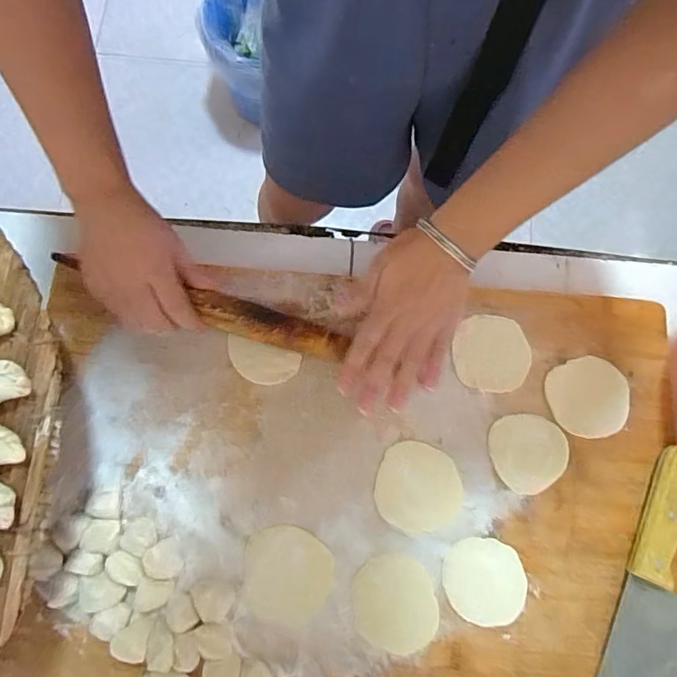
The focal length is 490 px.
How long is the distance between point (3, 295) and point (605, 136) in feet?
1.39

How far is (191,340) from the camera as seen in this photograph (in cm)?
44.0

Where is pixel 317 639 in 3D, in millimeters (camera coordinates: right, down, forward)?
(-16, 236, 402)

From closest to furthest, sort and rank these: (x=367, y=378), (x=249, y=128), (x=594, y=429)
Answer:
(x=367, y=378) → (x=594, y=429) → (x=249, y=128)

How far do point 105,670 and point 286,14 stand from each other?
0.57 meters

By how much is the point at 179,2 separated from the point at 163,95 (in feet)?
1.06

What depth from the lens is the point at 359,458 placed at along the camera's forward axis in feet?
1.40

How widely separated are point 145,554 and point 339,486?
0.16 meters

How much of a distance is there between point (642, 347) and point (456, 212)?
222 mm

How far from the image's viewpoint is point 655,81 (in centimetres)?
28.3

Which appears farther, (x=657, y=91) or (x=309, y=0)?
(x=309, y=0)

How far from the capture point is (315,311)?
17.76 inches

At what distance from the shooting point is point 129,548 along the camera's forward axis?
1.315 feet

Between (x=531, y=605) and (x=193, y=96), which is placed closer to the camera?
(x=531, y=605)

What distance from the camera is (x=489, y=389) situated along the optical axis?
1.433 ft

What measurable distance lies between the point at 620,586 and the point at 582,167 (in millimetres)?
332

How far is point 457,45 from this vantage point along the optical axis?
1.262ft

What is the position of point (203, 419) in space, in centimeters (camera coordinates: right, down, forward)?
(-11.7, 6.9, 43.2)

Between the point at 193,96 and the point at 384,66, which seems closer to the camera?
the point at 384,66

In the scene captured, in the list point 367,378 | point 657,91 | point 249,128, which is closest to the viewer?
point 657,91

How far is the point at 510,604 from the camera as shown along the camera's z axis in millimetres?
410

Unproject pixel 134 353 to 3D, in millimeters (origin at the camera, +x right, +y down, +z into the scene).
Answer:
(-182, 12, 437)

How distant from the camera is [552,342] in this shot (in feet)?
1.47
